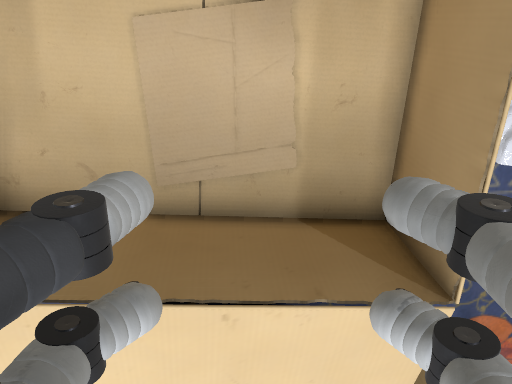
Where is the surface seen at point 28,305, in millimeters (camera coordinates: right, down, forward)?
(-45, 22, 89)

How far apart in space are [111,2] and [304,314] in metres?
0.485

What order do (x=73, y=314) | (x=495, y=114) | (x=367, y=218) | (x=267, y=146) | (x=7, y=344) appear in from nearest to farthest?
1. (x=73, y=314)
2. (x=495, y=114)
3. (x=7, y=344)
4. (x=267, y=146)
5. (x=367, y=218)

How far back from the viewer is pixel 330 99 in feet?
2.265

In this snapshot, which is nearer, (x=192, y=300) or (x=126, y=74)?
(x=192, y=300)

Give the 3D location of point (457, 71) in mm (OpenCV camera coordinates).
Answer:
(246, -147, 553)

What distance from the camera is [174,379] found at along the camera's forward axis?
1.958 feet

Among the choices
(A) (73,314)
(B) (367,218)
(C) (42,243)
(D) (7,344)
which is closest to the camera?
(C) (42,243)

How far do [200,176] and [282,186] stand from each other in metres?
0.133

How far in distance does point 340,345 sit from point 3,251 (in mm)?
542

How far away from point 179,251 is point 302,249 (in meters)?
0.175

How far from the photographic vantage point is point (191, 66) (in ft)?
2.145

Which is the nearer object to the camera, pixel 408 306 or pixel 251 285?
pixel 408 306

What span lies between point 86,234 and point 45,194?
67.6cm

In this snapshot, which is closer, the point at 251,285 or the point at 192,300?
the point at 192,300

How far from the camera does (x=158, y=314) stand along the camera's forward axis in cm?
13.8

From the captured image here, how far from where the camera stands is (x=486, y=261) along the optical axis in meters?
0.093

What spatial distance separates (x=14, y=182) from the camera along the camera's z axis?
2.293 feet

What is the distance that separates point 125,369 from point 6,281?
0.551m

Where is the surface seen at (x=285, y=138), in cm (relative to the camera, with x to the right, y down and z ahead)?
(4.6, -8.3, 70.3)

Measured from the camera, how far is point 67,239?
9.5 cm

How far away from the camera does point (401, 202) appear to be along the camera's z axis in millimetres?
117

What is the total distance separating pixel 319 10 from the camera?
2.112 feet
